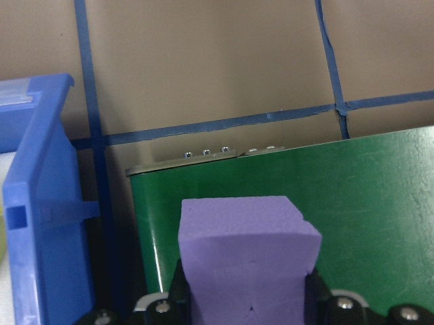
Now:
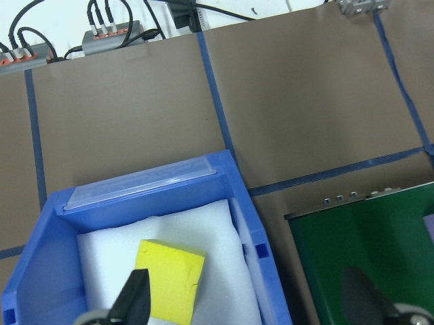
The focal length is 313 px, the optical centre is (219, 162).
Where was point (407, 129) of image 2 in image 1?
[319, 81]
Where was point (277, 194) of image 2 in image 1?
[144, 145]
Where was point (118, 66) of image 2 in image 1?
out of view
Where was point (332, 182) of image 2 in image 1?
[218, 136]
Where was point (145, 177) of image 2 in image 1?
out of view
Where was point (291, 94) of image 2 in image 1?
[182, 17]
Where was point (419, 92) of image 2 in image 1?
[341, 37]
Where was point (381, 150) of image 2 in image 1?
[284, 103]
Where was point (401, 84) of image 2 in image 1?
[322, 23]
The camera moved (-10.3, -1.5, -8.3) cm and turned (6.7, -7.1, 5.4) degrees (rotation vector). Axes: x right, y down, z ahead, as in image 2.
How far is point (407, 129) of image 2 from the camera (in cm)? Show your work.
Same point in image 1: (319, 81)
Lens distortion: small
Without the rotation = (319, 81) rotated by (-6.7, 7.1, -5.4) degrees = (354, 105)
Disparity in x = 354 − 407 = -53 px
Pixels from centre = 354 − 219 = 135 px
Depth = (focal length × move right − pixels from centre × move ahead) ÷ disparity = (313 × (-10.3) − 135 × (-8.3)) ÷ (-53) = (-3223.9 − (-1120.5)) ÷ (-53) = -2103.4 ÷ (-53) = 39.7 cm
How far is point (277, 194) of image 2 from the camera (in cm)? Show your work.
Same point in image 1: (144, 145)
Lens distortion: small
Without the rotation = (144, 145) rotated by (-6.7, 7.1, -5.4) degrees = (184, 187)
Disparity in x = 184 − 277 = -93 px
Pixels from centre = 184 − 219 = -35 px
Depth = (focal length × move right − pixels from centre × move ahead) ÷ disparity = (313 × (-10.3) − (-35) × (-8.3)) ÷ (-93) = (-3223.9 − 290.5) ÷ (-93) = -3514.4 ÷ (-93) = 37.8 cm
